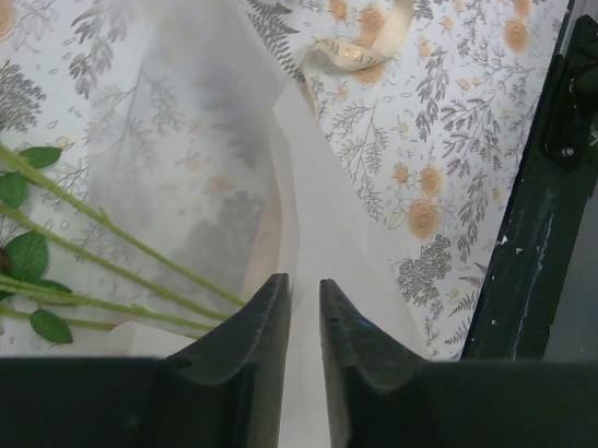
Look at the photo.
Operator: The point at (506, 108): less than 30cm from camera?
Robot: no
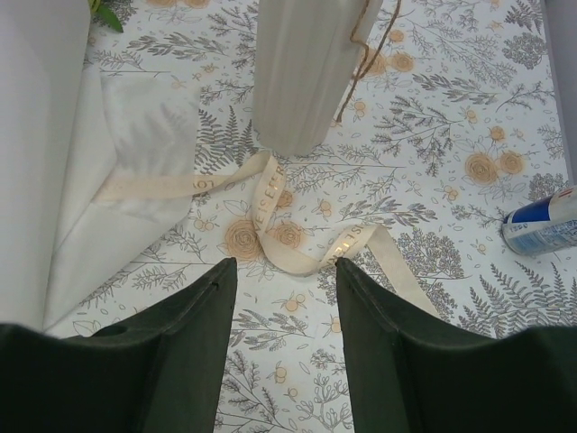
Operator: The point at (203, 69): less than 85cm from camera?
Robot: yes
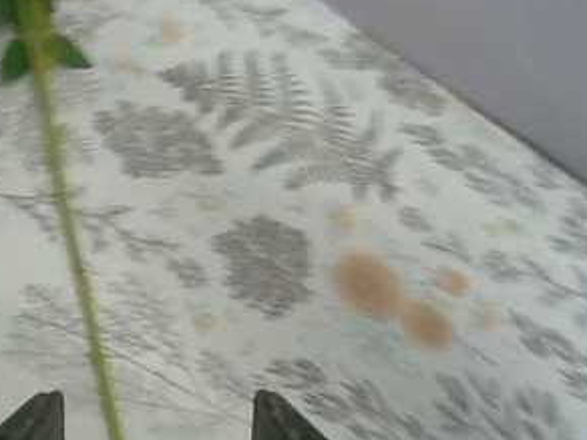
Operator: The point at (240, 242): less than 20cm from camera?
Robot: no
